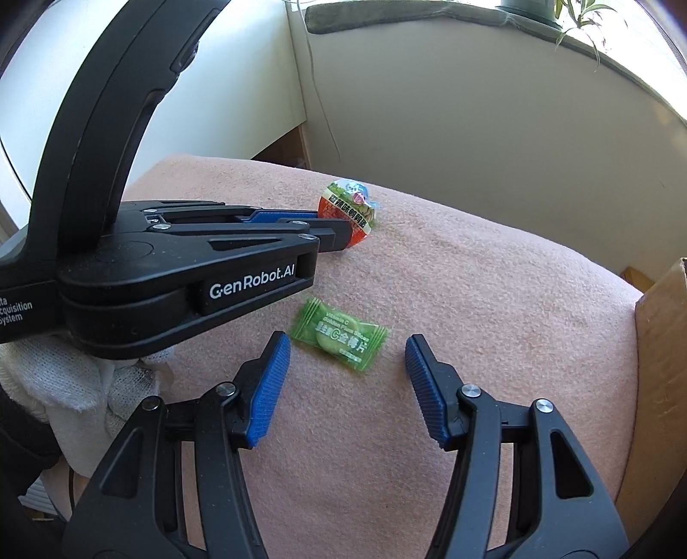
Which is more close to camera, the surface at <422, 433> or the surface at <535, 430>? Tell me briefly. It looks like the surface at <535, 430> is nearer.
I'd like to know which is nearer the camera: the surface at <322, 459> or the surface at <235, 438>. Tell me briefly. The nearer one is the surface at <235, 438>.
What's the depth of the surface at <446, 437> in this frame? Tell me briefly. About 62 millimetres.
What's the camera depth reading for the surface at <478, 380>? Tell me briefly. 108 millimetres from the camera.
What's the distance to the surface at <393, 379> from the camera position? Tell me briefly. Depth: 116 millimetres.
